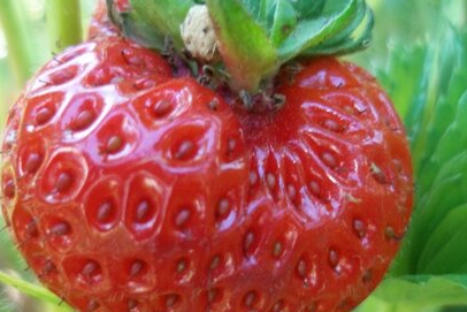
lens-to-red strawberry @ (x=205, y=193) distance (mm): 121
